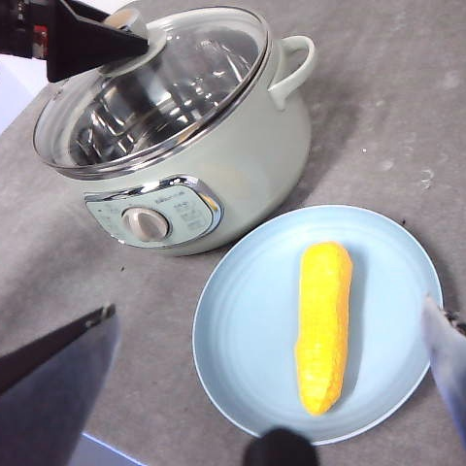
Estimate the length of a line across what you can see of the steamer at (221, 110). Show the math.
Physical span ≈ 23.2 cm
Edge pixels: (86, 201), (315, 49)
Span in pixels = √((315 - 86)² + (201 - 49)²) = 275 px
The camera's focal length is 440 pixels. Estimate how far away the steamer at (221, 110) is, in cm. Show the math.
Distance = focal length · physical span / span in pixels = 440 · 23.2 / 275 = 37.1 cm
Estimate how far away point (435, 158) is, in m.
0.413
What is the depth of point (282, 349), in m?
0.348
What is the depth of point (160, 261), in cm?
46.6
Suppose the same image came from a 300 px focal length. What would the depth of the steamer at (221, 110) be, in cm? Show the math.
Distance = focal length · physical span / span in pixels = 300 · 23.2 / 275 = 25.3 cm
